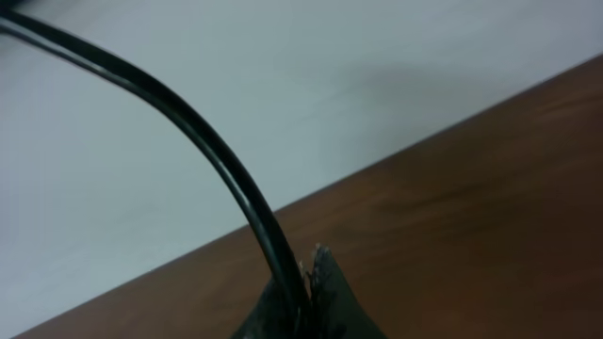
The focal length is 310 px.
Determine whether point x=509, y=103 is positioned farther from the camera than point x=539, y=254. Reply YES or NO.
YES
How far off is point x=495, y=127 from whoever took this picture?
16.7 inches
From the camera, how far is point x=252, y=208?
2.8 inches
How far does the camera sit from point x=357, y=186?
18.5 inches
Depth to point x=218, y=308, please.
18.1 inches
